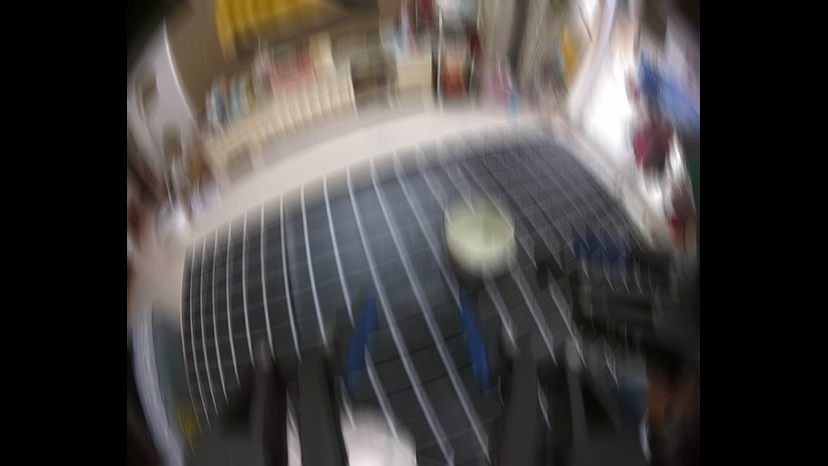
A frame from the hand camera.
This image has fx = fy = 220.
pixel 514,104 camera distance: 142.9cm
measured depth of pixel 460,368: 25.5cm
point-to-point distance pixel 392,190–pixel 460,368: 32.0cm
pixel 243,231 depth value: 36.6cm
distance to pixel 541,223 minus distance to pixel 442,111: -98.6cm
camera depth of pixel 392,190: 40.4cm
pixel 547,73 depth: 146.2cm
